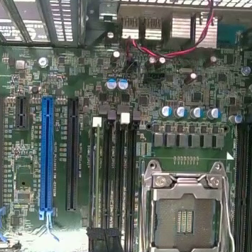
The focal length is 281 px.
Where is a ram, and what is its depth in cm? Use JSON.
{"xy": [94, 175], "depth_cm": 23.2}
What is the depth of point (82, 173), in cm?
23.3
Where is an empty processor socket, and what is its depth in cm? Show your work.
Pixel: (184, 221)
Edges: (140, 213), (230, 216)
Size in the image = √((230 − 140)² + (216 − 213)²) = 90 px
Physical size ≈ 7.8 cm
Depth = focal length × physical size / size in the image = 281 × 7.8 / 90 = 24.4 cm
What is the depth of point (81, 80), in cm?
23.1
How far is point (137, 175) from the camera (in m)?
0.234
